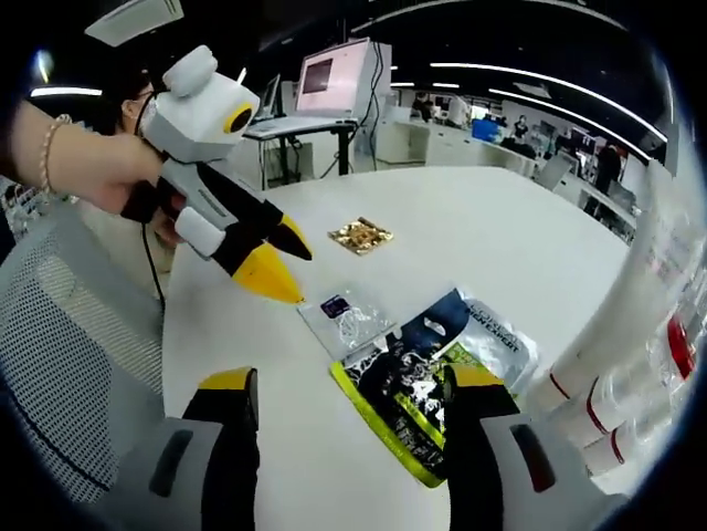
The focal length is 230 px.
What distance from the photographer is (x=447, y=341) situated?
17.4 centimetres

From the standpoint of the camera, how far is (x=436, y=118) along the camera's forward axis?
3633 mm

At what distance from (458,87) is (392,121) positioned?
2.85 meters

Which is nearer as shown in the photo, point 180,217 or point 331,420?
point 180,217

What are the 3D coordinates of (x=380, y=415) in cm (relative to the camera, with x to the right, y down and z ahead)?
(2.1, 9.8, 13.1)

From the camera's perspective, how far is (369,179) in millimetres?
509

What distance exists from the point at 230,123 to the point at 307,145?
1924 mm

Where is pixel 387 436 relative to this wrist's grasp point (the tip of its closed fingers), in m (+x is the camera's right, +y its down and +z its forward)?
(0.013, 0.053, -0.008)

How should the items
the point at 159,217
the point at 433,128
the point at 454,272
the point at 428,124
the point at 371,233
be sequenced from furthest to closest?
1. the point at 428,124
2. the point at 433,128
3. the point at 371,233
4. the point at 454,272
5. the point at 159,217

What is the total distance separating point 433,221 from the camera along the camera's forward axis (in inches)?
13.73

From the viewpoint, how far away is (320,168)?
1.97m

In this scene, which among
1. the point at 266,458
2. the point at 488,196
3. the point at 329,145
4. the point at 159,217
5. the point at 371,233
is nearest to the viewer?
the point at 266,458

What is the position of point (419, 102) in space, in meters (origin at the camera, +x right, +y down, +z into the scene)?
(1.505, -3.524, 3.954)

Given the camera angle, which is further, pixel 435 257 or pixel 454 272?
pixel 435 257

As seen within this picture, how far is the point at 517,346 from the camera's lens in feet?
0.53

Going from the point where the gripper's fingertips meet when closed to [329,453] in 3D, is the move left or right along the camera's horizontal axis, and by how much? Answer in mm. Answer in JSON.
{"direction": "left", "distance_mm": 23}

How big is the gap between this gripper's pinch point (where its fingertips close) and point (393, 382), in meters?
0.04

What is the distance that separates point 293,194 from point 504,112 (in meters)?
6.01

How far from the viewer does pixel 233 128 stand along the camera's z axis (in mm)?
136

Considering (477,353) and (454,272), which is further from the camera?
(454,272)

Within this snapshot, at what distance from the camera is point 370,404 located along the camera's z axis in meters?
0.14

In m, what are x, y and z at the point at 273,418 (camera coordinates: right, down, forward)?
(-0.051, 0.103, 0.128)

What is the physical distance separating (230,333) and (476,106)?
6209 millimetres

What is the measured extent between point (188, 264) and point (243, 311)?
0.447ft

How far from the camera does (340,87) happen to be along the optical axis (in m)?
0.50

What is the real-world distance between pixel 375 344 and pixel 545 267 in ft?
0.96

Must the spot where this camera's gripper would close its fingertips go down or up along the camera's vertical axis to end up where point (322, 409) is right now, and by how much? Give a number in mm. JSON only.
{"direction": "down", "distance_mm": 41}
